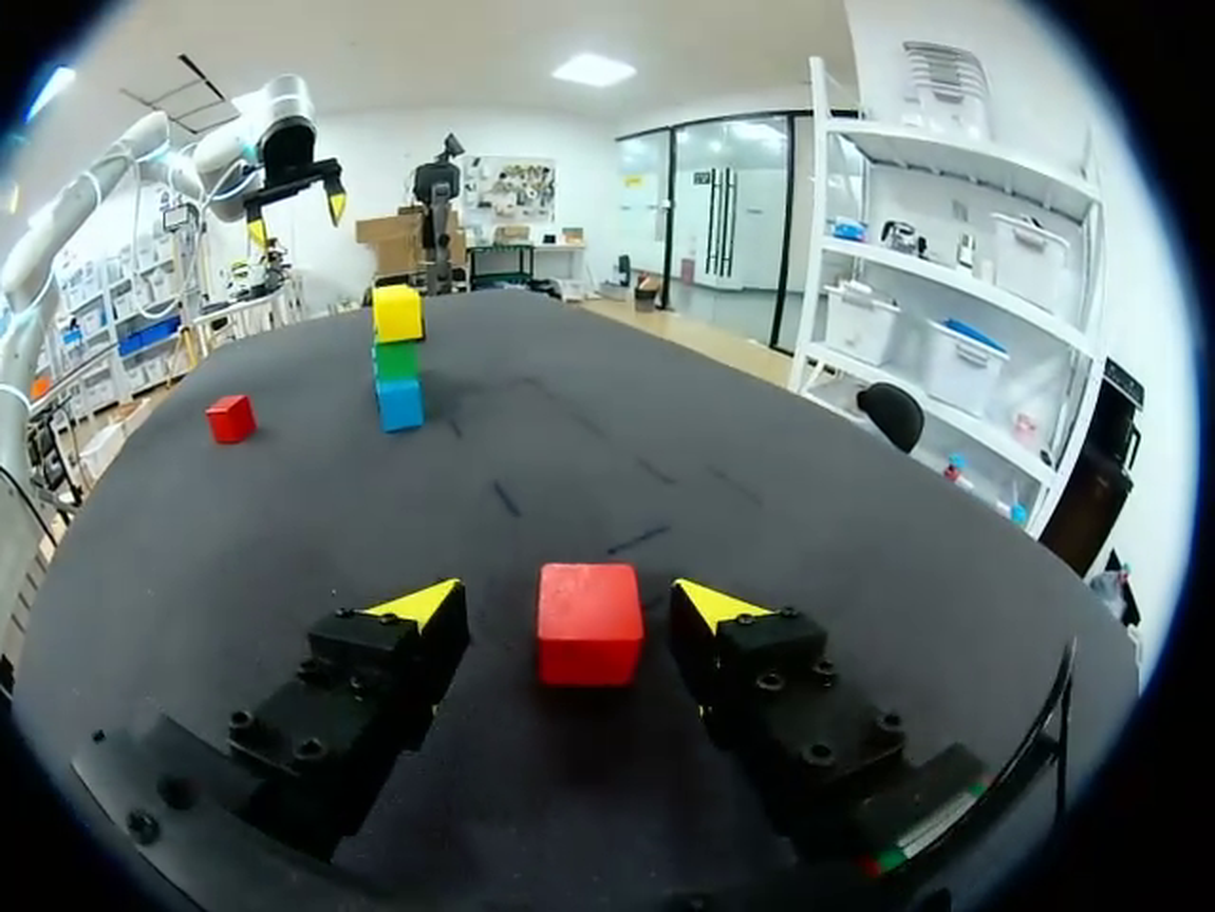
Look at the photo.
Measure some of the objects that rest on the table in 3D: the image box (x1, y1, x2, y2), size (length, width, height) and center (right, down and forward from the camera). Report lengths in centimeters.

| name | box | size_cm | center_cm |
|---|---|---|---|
| red cube | [537, 564, 644, 688] | [2.9, 2.8, 3.1] | [-0.6, 5.7, 11.7] |

